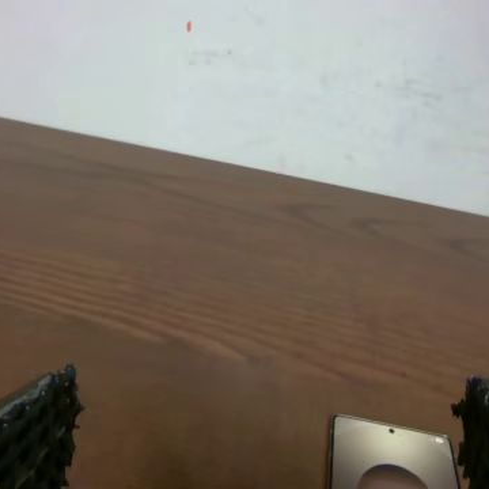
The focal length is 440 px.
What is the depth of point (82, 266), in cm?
37.7
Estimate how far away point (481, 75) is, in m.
0.53
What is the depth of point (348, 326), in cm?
37.2
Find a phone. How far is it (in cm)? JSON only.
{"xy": [386, 455], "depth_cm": 26.4}
